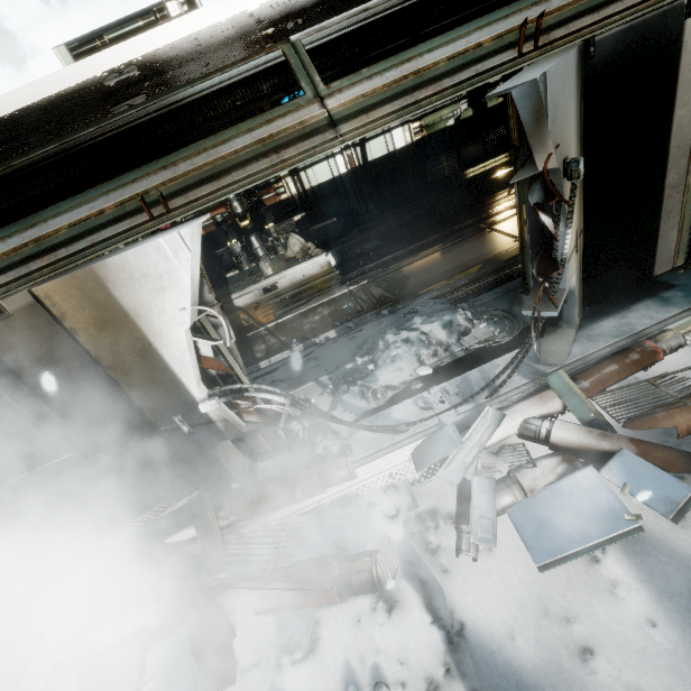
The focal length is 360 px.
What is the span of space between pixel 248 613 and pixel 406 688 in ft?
4.78

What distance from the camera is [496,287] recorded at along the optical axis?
20.8ft

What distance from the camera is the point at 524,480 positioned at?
3.02 m

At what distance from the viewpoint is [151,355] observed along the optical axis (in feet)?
9.64

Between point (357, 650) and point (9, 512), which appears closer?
point (357, 650)

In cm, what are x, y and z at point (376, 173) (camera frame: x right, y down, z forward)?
(94, -523, 1096)

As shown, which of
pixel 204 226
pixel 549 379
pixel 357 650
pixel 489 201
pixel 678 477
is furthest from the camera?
pixel 204 226

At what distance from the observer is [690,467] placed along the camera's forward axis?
2675 mm

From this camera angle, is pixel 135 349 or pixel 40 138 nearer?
pixel 135 349

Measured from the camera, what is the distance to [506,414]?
3548 mm

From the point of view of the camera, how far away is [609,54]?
3119 millimetres

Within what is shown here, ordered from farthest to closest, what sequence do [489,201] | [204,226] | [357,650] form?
1. [204,226]
2. [489,201]
3. [357,650]

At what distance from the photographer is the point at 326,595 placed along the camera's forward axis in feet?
9.38

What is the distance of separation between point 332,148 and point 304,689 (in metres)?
4.10

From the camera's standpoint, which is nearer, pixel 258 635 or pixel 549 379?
pixel 258 635

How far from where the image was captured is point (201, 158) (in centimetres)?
316

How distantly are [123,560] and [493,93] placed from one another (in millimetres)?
5271

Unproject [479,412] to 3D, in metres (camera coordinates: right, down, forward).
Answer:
(1.40, 0.70, 3.74)

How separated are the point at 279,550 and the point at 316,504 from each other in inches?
22.3

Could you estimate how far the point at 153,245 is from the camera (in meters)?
2.37

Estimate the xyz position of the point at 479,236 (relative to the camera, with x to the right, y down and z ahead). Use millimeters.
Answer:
(3093, -2520, 8305)

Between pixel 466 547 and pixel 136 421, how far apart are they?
3.41 metres

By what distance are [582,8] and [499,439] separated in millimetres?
3928
